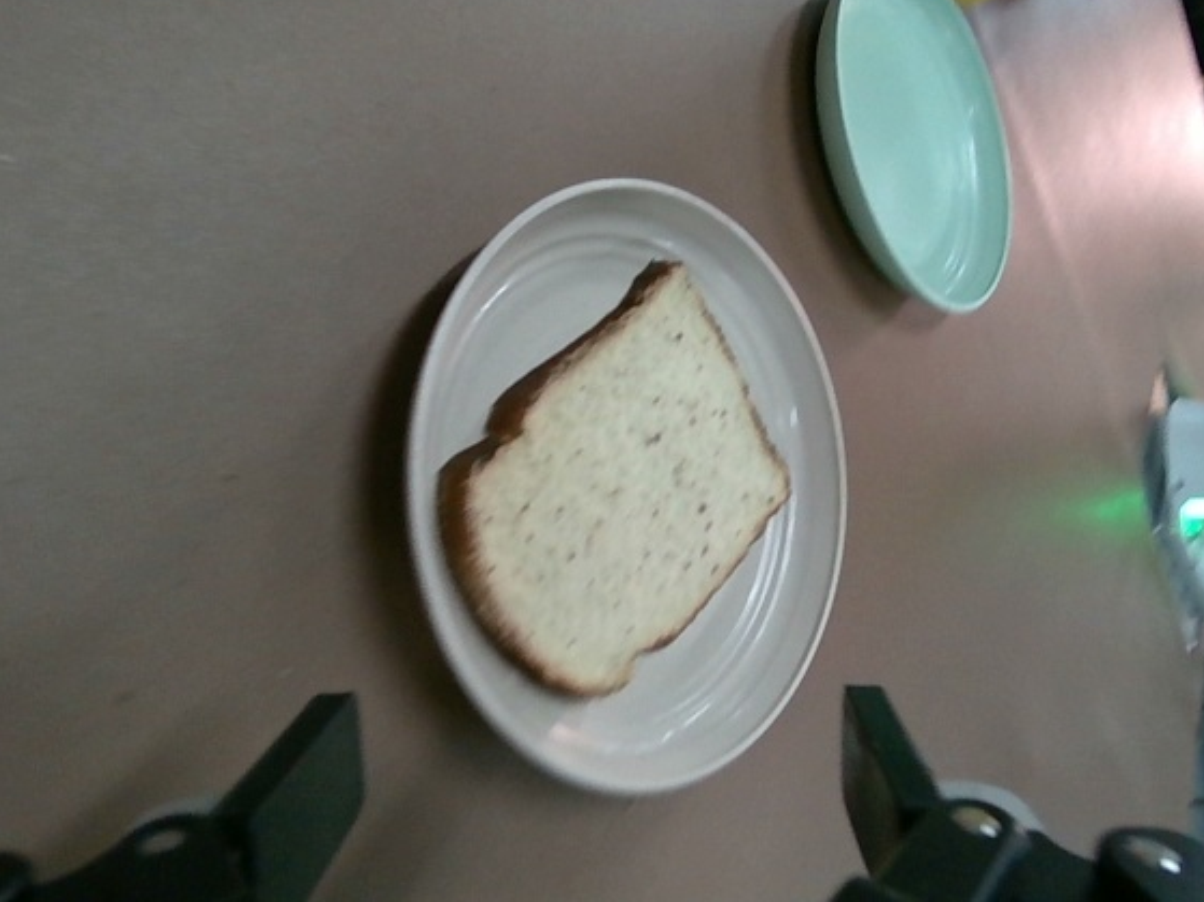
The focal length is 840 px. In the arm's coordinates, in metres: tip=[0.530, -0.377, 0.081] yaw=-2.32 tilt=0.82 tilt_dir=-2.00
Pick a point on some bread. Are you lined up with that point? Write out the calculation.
Bread: at (621, 483)
Where the gripper would land if lowered vertically: (389, 658)
Error right in the image ~ 0.076 m
Error up in the image ~ 0.049 m
Image right, in the arm's axes = (cos(yaw), sin(yaw)) = (cos(-2.32), sin(-2.32)) = (-0.681, -0.732)
Image up, in the arm's axes = (-sin(yaw), cos(yaw)) = (0.732, -0.681)
Move = error right * image right + error up * image up = 0.076 * (-0.681, -0.732) + 0.049 * (0.732, -0.681) = (-0.016, -0.089) m
New position = tip + move = (0.530, -0.377) + (-0.016, -0.089) = (0.514, -0.466) m
Distance to move = sqrt((-0.016)**2 + (-0.089)**2) = 0.090 m
Lined up (within 0.02 m)? 0.090 >= 0.02, so no
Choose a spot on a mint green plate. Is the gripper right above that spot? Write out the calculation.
Mint green plate: at (914, 136)
Where the gripper would land if lowered vertically: (389, 658)
Error right in the image ~ 0.321 m
Error up in the image ~ 0.254 m
Image right, in the arm's axes = (cos(yaw), sin(yaw)) = (cos(-2.32), sin(-2.32)) = (-0.681, -0.732)
Image up, in the arm's axes = (-sin(yaw), cos(yaw)) = (0.732, -0.681)
Move = error right * image right + error up * image up = 0.321 * (-0.681, -0.732) + 0.254 * (0.732, -0.681) = (-0.033, -0.408) m
New position = tip + move = (0.530, -0.377) + (-0.033, -0.408) = (0.497, -0.785) m
Distance to move = sqrt((-0.033)**2 + (-0.408)**2) = 0.409 m
Lined up (within 0.02 m)? 0.409 >= 0.02, so no
